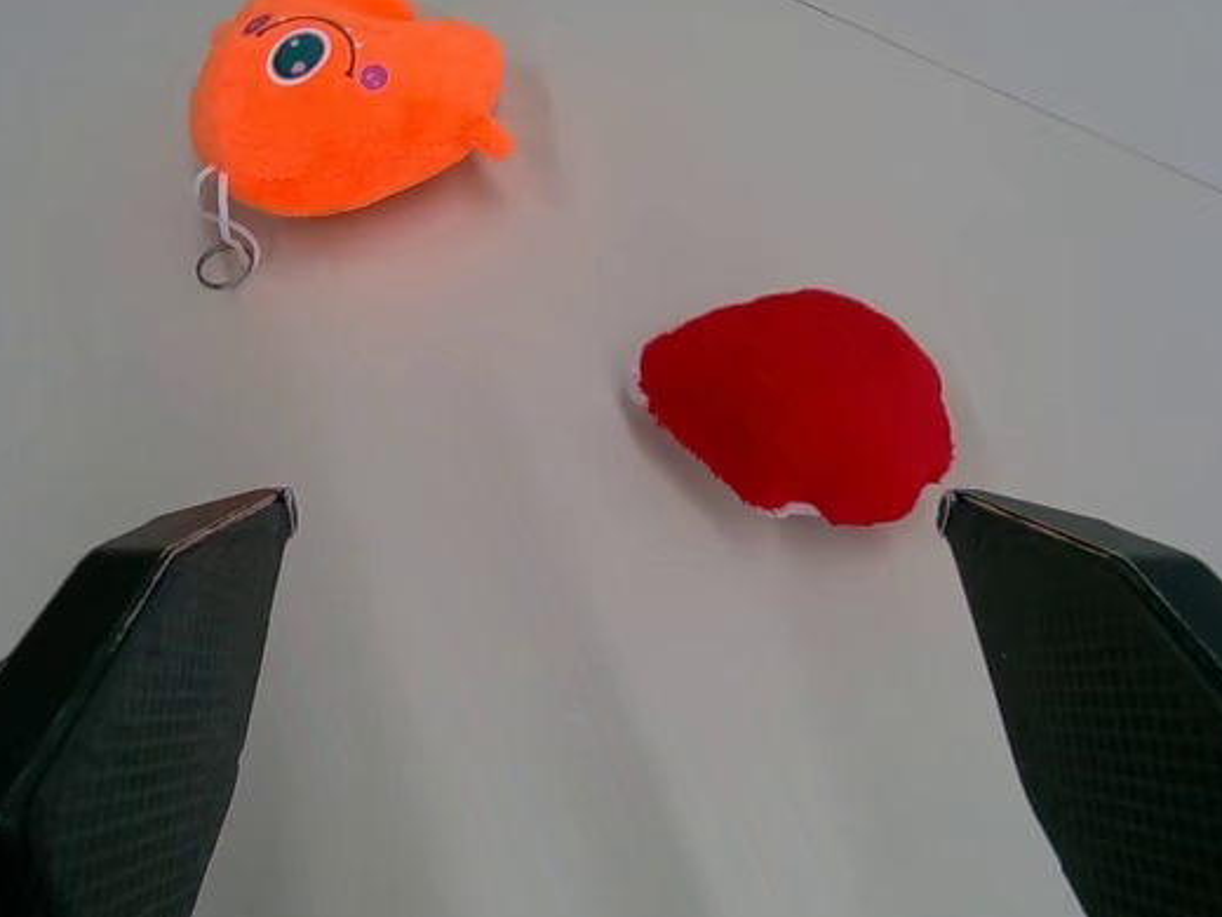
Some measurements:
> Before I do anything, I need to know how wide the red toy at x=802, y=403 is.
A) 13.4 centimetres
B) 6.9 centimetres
B)
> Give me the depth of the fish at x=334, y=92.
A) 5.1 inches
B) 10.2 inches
B)
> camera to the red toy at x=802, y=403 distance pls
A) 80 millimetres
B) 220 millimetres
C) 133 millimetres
B)
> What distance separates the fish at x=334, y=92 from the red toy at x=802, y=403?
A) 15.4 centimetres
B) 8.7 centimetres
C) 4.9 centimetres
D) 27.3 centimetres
A)
